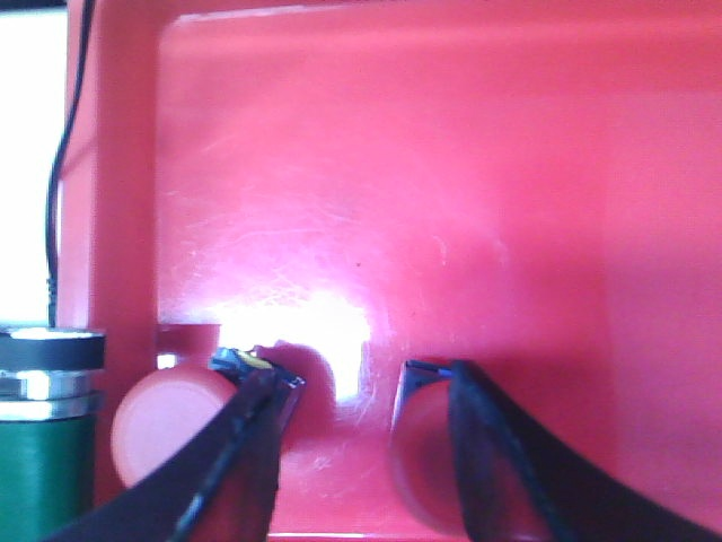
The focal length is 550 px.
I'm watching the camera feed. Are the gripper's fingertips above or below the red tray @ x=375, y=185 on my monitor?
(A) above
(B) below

(B) below

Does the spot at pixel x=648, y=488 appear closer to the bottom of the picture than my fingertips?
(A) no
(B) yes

(B) yes

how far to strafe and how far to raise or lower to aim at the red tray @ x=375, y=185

3 mm right, 19 mm up

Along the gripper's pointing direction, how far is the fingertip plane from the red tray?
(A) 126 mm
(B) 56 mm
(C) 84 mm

(A) 126 mm

